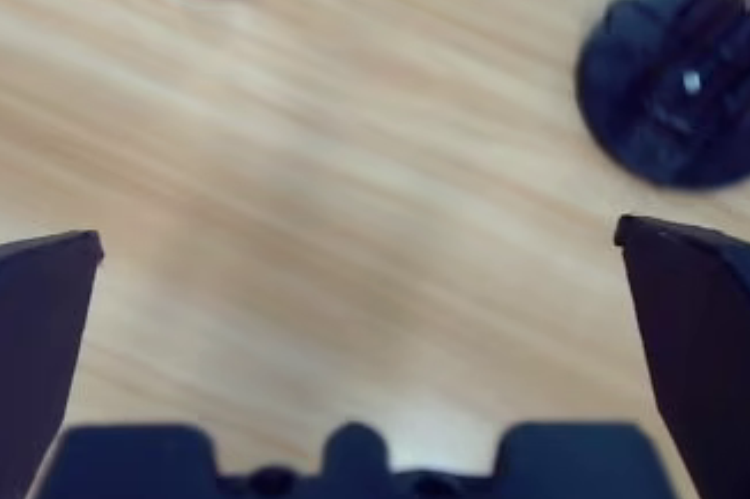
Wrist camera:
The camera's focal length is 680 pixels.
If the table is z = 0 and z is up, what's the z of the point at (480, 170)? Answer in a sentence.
It's 0.000 metres up.
